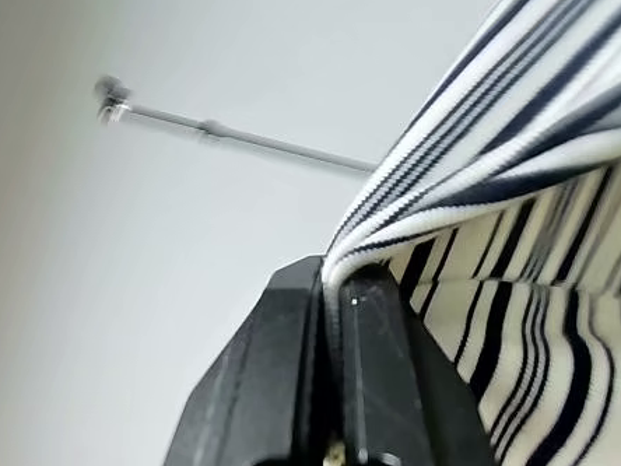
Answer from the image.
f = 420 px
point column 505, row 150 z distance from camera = 7 centimeters
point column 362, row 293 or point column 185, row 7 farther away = point column 185, row 7
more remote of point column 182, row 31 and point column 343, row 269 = point column 182, row 31
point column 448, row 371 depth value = 6 centimeters
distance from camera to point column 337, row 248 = 8 centimeters
